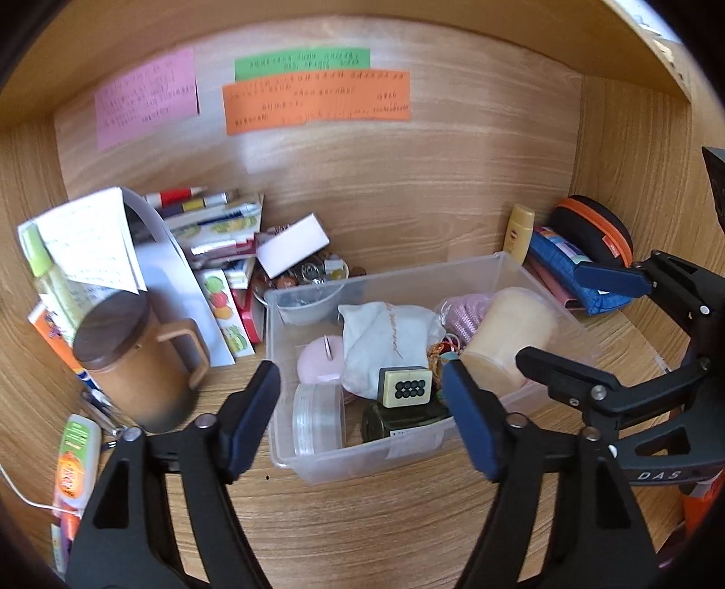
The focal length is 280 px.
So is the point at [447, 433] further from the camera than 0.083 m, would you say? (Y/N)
Y

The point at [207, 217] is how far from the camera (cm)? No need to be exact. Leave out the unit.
23

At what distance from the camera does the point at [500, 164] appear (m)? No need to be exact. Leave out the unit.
0.33

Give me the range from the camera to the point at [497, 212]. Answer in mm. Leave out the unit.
378

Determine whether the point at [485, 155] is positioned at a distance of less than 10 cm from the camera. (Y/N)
N

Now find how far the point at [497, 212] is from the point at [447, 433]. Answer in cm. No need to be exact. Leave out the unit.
34

